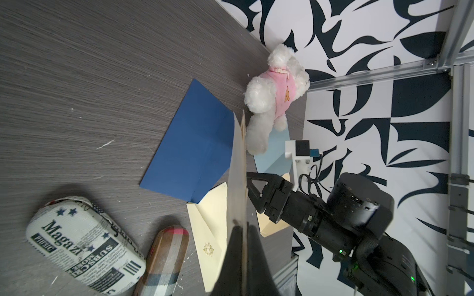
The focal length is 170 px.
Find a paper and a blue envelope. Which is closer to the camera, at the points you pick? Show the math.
Paper: pixel (272, 162), depth ≈ 57.3 cm
Blue envelope: pixel (190, 163), depth ≈ 34.6 cm
Depths: 34.6 < 57.3
Closer: blue envelope
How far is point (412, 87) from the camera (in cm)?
56.0
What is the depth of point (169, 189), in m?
0.317
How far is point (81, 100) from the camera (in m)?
0.226
